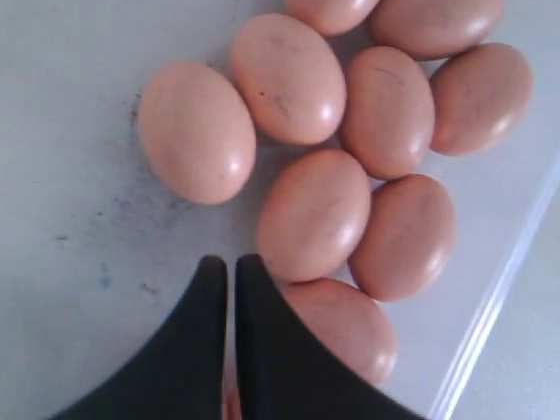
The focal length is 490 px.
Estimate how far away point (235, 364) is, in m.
0.106
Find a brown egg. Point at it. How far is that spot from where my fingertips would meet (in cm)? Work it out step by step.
Where the fingertips would meet: at (235, 290), depth: about 12.0 cm
Brown egg: at (196, 130), depth: about 17.7 cm
Ahead = object depth - fingertip depth = 17.7 - 12.0 = 5.7 cm
Right of the fingertips: about -1.4 cm
Down from the fingertips: about -4.2 cm
Straight-line distance = sqrt(ahead^2 + right^2 + down^2) = sqrt(5.7^2 + (-1.4)^2 + (-4.2)^2) = 7.2 cm
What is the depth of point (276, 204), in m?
0.196
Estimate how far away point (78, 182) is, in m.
0.210
